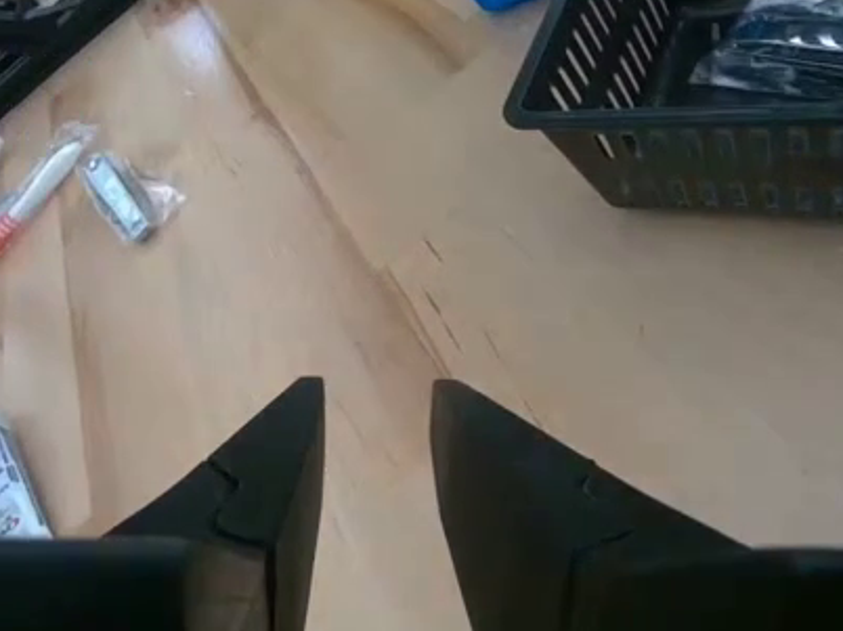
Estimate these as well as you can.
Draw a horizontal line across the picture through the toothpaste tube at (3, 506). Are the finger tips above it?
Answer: yes
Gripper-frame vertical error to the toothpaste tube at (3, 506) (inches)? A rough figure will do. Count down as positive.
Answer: 5
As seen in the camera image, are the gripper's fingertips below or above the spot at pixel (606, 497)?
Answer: above
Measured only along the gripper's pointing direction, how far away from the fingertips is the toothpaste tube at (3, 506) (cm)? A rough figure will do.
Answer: 12
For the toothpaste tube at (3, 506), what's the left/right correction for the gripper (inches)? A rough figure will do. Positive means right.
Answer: -5
